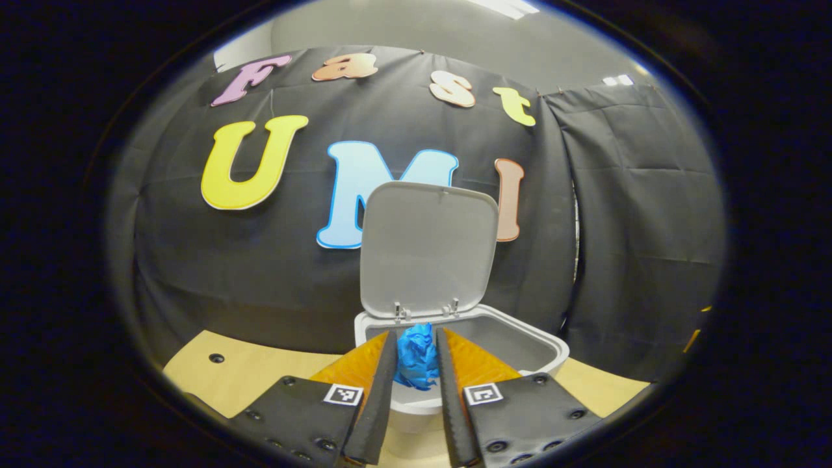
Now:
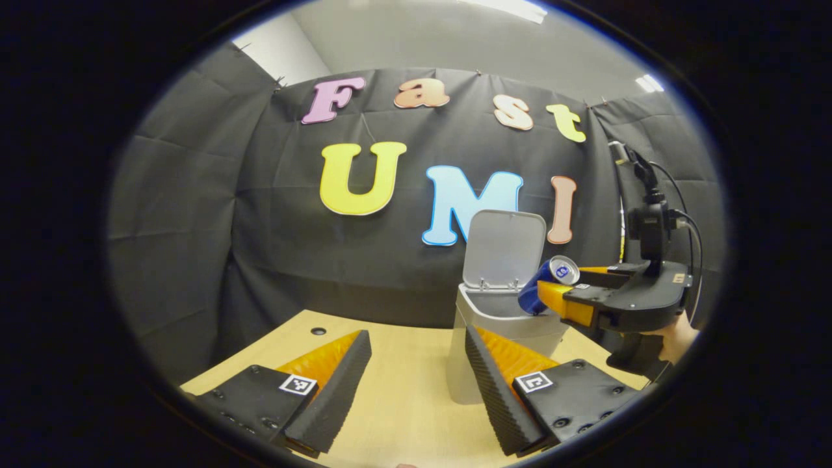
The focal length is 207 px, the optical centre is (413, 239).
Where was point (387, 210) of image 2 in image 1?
[275, 201]
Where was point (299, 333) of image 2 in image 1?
[200, 360]
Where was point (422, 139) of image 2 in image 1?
[332, 112]
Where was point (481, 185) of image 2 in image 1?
[403, 165]
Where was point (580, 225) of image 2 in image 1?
[529, 219]
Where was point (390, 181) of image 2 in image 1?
[280, 161]
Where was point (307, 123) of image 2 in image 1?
[215, 105]
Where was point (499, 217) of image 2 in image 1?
[420, 195]
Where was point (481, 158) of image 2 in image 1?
[404, 134]
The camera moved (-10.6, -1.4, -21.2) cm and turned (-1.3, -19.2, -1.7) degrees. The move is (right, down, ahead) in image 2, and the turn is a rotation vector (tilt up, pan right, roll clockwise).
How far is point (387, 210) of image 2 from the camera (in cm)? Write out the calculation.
Same point in image 1: (275, 201)
Lens distortion: too large to triangulate
Depth ≈ 76.8 cm
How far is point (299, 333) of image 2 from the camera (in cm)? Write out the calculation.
Same point in image 1: (200, 360)
Lens distortion: too large to triangulate
Depth ≈ 61.7 cm
